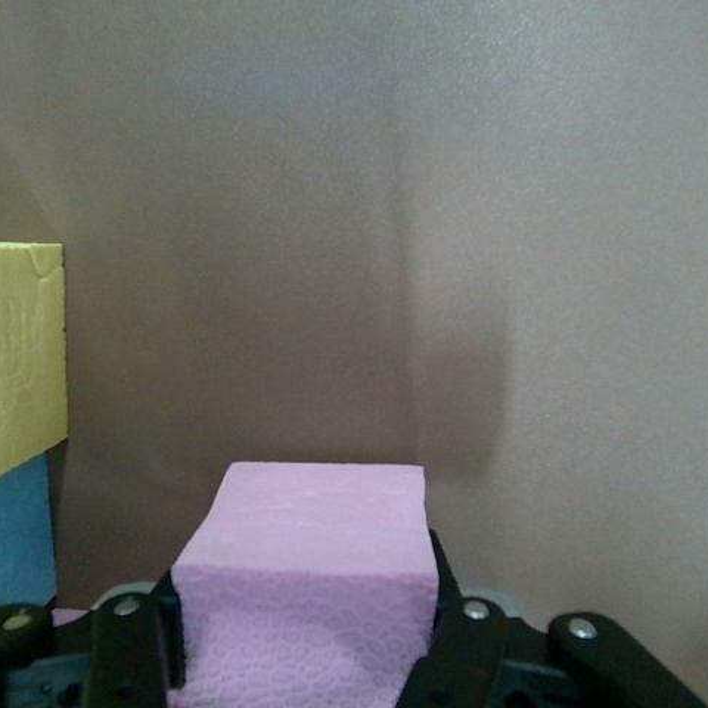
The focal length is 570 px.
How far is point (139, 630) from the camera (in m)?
0.10
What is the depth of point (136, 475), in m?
0.19
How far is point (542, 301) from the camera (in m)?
0.17
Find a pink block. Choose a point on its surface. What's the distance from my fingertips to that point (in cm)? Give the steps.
Where the fingertips would meet: pixel (318, 576), depth ~ 16.4 cm
Pink block: pixel (306, 581), depth ~ 11.8 cm
Ahead = object depth - fingertip depth = 11.8 - 16.4 = -4.6 cm
Right of the fingertips ~ 0.0 cm
Down from the fingertips ~ -1.6 cm
Total distance = sqrt(ahead**2 + right**2 + down**2) = sqrt((-4.6)**2 + 0.0**2 + (-1.6)**2) = 4.9 cm
